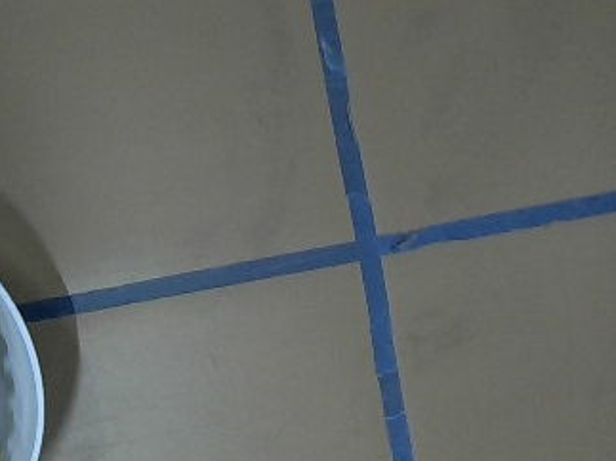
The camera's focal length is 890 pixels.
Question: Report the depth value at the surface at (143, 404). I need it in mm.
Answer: 428

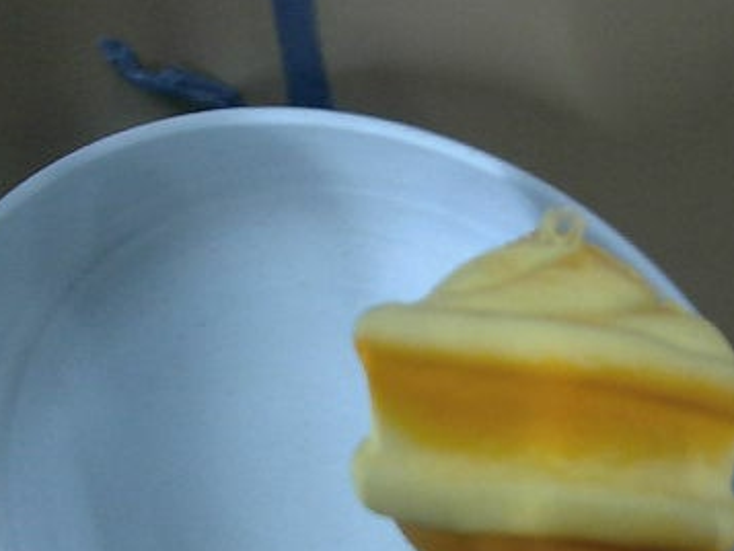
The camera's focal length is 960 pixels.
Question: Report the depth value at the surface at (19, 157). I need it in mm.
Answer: 223

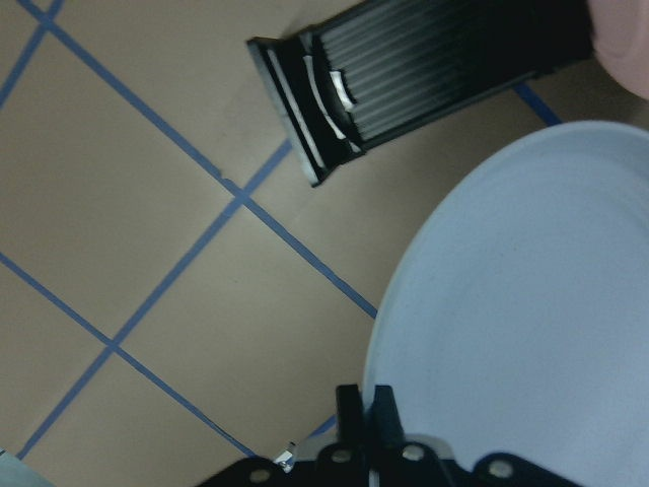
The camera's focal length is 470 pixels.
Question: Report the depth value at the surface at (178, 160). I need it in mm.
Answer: 446

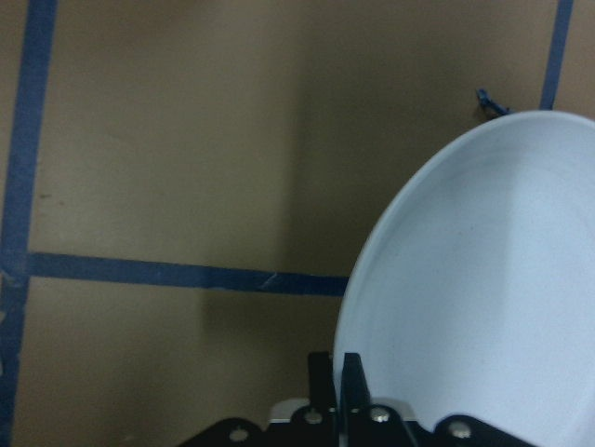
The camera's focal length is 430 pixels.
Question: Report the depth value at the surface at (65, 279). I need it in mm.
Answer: 179

